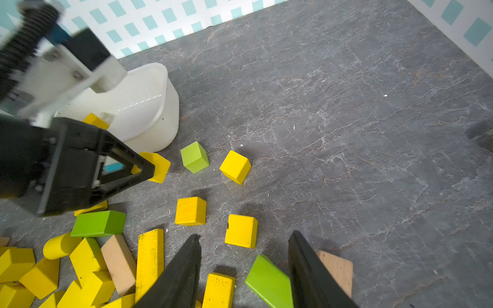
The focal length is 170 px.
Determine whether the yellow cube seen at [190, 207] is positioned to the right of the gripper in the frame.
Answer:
no
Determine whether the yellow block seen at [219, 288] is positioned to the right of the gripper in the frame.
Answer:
no
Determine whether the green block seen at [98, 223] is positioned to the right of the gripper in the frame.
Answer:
no
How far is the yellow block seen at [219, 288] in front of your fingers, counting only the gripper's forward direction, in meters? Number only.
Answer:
0.043
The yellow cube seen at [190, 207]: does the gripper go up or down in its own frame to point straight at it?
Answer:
down
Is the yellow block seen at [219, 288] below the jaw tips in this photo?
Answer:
yes
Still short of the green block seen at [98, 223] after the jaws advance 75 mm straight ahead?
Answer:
yes
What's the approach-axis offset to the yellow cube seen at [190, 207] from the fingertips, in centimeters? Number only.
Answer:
10.7
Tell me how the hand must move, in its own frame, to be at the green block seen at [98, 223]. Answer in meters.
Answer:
left by 0.208, down by 0.113 and forward by 0.112
